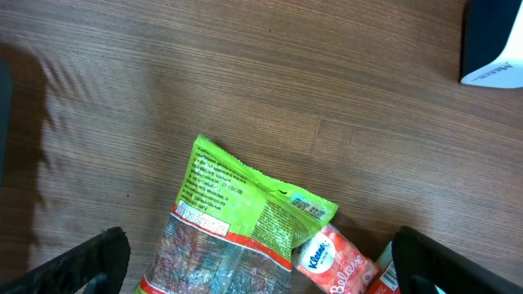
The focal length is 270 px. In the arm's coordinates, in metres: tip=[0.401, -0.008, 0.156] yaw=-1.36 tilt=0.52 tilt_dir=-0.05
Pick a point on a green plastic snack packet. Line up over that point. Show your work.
Green plastic snack packet: pixel (246, 216)
Spot straight below the gripper: (237, 193)
Error right in the image: about 0.008 m
Error up in the image: about -0.019 m
Image right, in the arm's axes = (cos(yaw), sin(yaw)) = (cos(-1.36), sin(-1.36)) = (0.209, -0.978)
Image up, in the arm's axes = (-sin(yaw), cos(yaw)) = (0.978, 0.209)
Move = error right * image right + error up * image up = 0.008 * (0.209, -0.978) + (-0.019) * (0.978, 0.209) = (-0.017, -0.012) m
Goal = tip + move = (0.401, -0.008) + (-0.017, -0.012) = (0.384, -0.020) m
Distance to move = sqrt((-0.017)^2 + (-0.012)^2) = 0.021 m
Lined up to begin with (within 0.02 m)? 0.021 >= 0.02, so no
